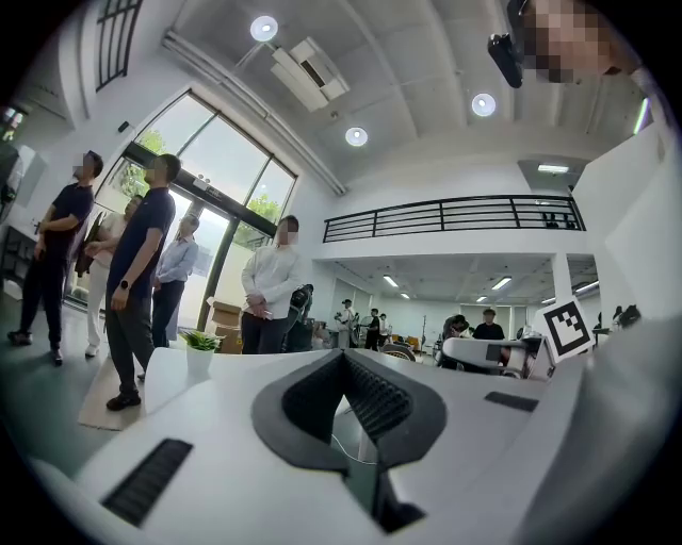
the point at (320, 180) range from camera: 4.50 meters
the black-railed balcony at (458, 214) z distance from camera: 2.78 meters
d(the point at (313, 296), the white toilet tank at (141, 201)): Not in the image
